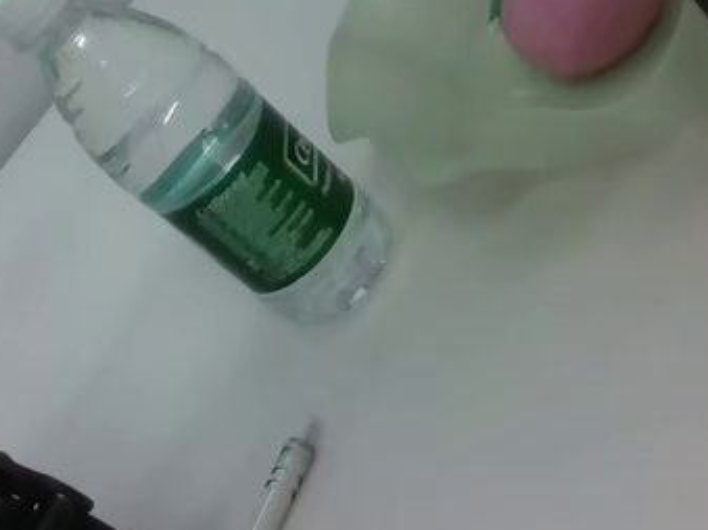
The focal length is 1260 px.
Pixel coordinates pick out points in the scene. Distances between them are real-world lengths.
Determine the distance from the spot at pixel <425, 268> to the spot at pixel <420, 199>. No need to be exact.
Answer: 41 millimetres
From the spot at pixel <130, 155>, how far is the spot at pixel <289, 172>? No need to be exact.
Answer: 57 millimetres
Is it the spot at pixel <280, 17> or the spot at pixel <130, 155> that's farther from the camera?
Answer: The spot at pixel <280, 17>
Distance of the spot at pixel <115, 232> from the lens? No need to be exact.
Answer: 678 millimetres
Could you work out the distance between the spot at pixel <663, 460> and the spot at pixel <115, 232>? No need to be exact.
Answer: 396 millimetres
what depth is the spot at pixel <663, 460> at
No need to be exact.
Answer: 351 millimetres
